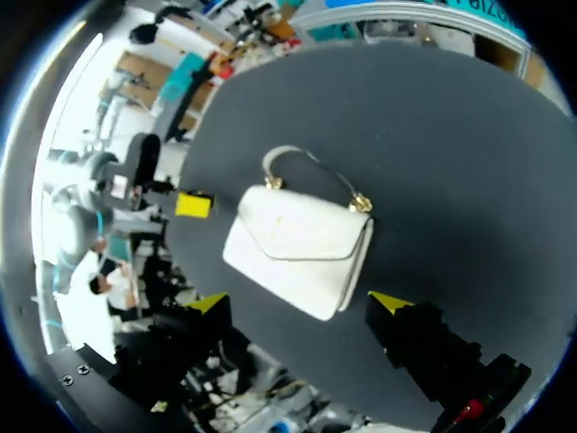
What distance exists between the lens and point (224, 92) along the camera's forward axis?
530 millimetres

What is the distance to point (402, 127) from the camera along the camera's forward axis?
222 mm

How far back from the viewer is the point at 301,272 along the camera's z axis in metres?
0.221

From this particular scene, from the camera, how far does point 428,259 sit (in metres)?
0.191

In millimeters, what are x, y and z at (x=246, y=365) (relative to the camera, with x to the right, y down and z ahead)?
(-317, 870, 911)

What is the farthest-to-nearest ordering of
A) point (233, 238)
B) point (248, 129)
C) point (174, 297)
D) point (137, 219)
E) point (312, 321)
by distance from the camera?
point (174, 297) → point (137, 219) → point (248, 129) → point (233, 238) → point (312, 321)

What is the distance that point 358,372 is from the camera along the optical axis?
0.211 meters

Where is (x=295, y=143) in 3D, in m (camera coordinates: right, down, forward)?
(-0.005, -0.144, 0.321)

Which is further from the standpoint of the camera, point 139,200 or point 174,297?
point 174,297

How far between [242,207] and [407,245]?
244 millimetres

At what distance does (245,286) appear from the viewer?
34.6 centimetres

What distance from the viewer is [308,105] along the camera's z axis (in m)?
0.317

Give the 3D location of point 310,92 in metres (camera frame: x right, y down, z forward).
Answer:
(0.025, -0.266, 0.320)

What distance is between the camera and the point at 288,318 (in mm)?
288

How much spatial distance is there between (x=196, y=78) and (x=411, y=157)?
1.391 meters

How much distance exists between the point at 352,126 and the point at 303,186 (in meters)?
0.127

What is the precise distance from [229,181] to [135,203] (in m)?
0.237

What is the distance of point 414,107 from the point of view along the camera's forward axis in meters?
0.212

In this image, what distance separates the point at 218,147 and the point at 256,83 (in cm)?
21.9

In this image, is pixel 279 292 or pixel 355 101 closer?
pixel 279 292

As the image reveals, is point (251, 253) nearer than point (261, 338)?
Yes

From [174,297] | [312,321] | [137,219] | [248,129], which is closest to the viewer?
[312,321]

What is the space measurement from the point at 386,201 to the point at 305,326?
0.219 meters
